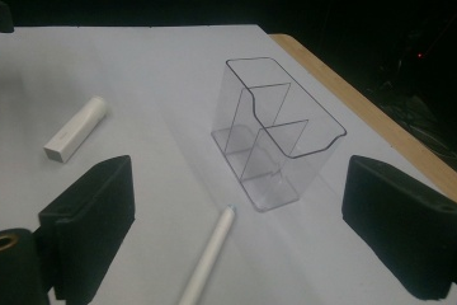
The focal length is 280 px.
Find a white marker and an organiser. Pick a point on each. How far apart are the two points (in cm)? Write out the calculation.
White marker: at (64, 142), depth ~ 27.8 cm
Organiser: at (296, 127), depth ~ 26.3 cm
Difference in the image plane ~ 23.0 cm
Depth difference = 27.8 - 26.3 = 1.5 cm
Distance = sqrt(difference in the image plane**2 + depth difference**2) = sqrt(23.0**2 + 1.5**2) = 23.0 cm
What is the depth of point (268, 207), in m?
0.28
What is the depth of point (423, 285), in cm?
6.6
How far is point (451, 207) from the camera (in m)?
0.06
